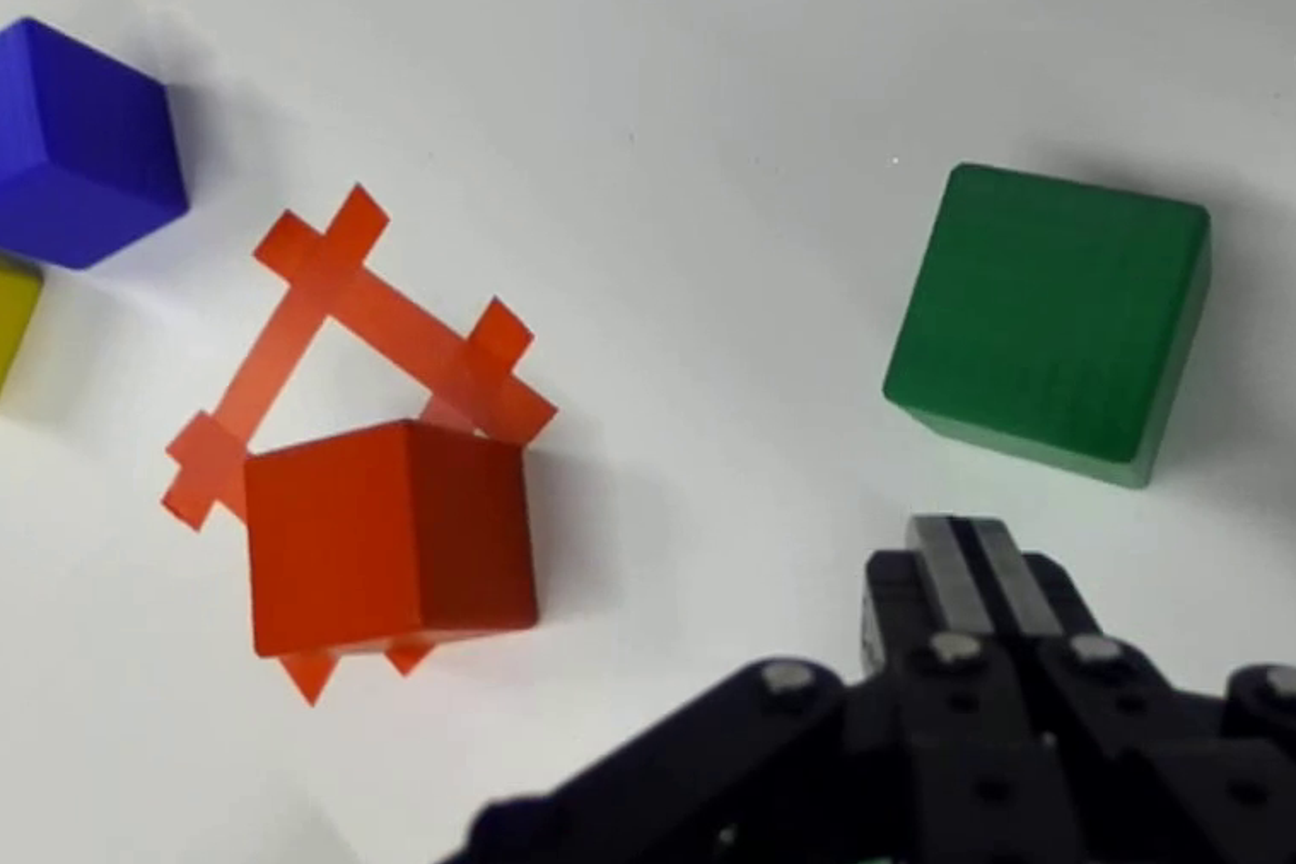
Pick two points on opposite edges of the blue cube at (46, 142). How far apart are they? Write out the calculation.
Real size ≈ 7.6 cm
Edges: (23, 19), (71, 268)
Size in the image = √((71 - 23)² + (268 - 19)²) = 254 px
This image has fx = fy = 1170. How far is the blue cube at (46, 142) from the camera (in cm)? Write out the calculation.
Depth = focal length × real size / size in the image = 1170 × 7.6 / 254 = 35.0 cm
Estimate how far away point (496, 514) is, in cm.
29.7
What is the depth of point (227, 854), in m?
0.333
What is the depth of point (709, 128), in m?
0.308
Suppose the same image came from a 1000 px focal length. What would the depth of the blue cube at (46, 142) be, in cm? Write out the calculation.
Depth = focal length × real size / size in the image = 1000 × 7.6 / 254 = 29.9 cm
